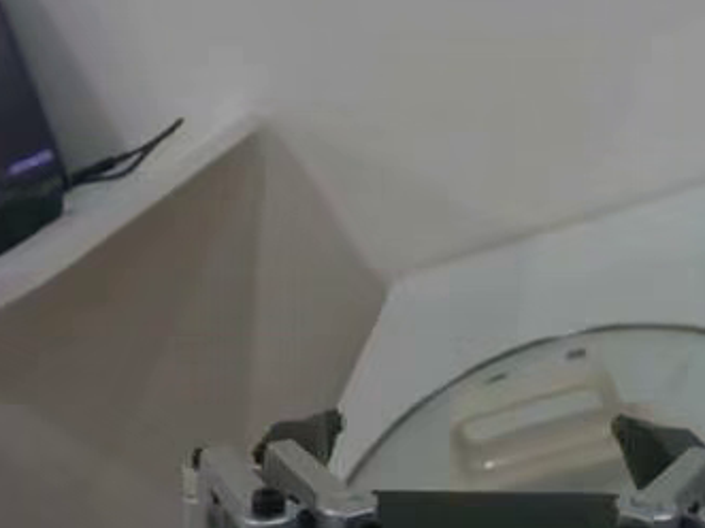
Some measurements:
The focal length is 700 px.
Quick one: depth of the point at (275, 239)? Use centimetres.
73.7cm
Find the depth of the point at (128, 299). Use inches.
32.1in
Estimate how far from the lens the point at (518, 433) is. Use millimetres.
337mm
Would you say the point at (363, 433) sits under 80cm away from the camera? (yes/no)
yes
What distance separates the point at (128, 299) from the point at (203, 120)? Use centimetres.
23.5cm
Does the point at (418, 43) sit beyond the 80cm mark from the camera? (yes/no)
no
